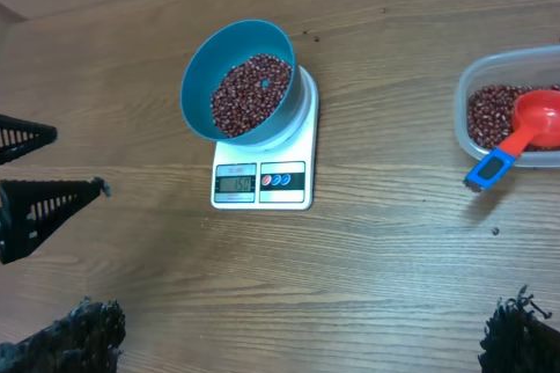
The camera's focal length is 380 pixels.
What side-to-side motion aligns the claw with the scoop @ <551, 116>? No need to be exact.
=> 0.25 m to the right
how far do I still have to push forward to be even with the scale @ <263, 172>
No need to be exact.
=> 0.41 m
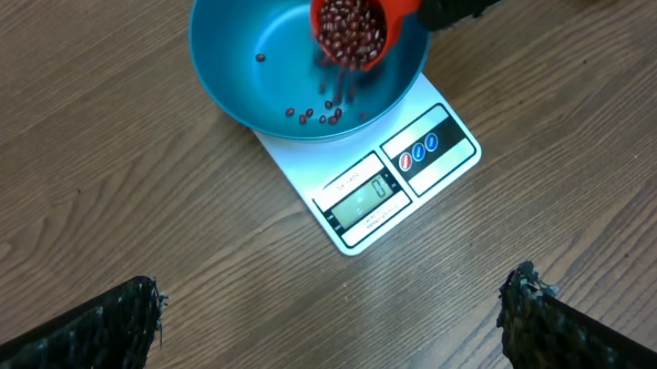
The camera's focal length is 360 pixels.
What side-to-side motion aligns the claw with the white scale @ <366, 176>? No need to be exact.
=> 0.03 m to the right
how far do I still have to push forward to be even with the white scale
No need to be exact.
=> 0.20 m
